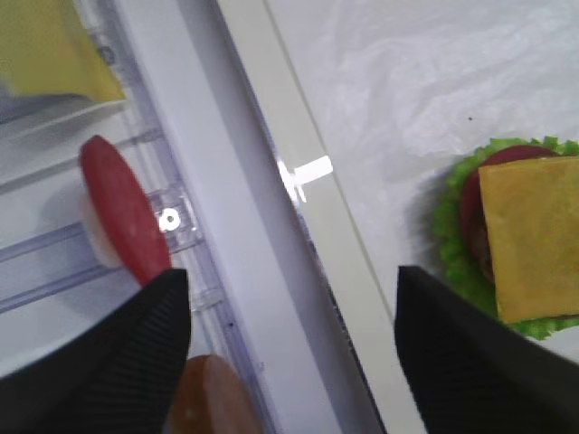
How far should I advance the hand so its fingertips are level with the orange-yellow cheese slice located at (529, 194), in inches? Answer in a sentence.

The remaining forward travel before the fingers are even with the orange-yellow cheese slice located at (529, 194) is 4.5 in.

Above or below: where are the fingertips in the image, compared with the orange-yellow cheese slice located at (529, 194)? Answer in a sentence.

The fingertips appear below the orange-yellow cheese slice located at (529, 194) in the image.

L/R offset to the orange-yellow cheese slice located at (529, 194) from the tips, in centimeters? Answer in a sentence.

Taken left-right from the claw, the orange-yellow cheese slice located at (529, 194) is located 12.5 cm right.

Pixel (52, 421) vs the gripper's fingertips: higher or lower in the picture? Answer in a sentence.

In the picture, pixel (52, 421) appears lower than the gripper's fingertips.

